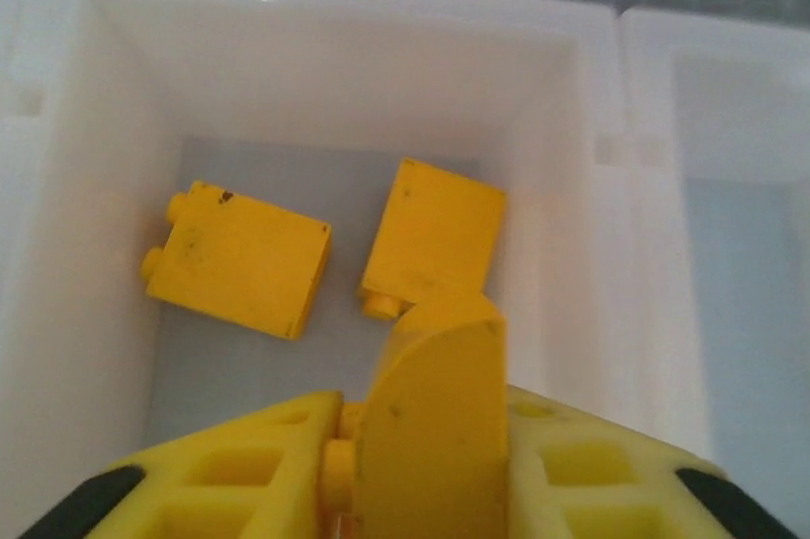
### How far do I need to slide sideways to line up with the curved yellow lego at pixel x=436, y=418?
Right: 3 mm

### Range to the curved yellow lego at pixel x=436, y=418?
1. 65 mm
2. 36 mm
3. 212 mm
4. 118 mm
1. 65 mm

